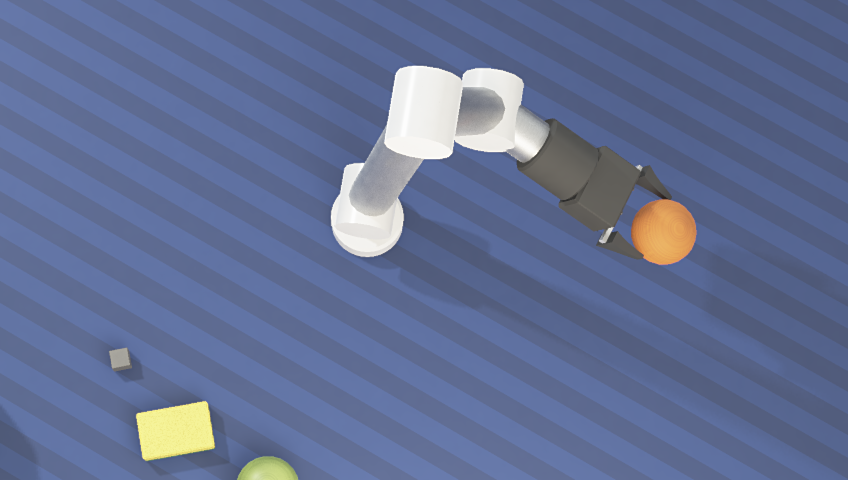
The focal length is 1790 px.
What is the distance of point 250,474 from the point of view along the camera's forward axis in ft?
7.237

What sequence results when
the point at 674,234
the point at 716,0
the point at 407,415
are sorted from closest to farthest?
1. the point at 674,234
2. the point at 407,415
3. the point at 716,0

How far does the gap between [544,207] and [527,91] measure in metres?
0.163

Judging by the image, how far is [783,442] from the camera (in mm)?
2308

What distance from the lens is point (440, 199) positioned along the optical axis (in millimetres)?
2371

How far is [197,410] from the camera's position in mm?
2262

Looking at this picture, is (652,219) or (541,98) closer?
(652,219)

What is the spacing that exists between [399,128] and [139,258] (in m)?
0.613

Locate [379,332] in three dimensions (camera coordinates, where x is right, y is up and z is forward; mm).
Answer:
(-58, -120, 2324)

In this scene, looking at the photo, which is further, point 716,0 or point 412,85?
point 716,0

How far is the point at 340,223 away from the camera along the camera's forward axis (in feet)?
7.312

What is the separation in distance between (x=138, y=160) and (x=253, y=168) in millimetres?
152

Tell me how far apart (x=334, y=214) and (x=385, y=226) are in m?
0.119

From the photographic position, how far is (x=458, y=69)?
7.929 ft

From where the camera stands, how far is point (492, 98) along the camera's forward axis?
2027 mm

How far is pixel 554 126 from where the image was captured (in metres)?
2.091

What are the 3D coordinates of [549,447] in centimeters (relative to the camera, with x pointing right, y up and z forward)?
(16.1, -26.6, 229.5)
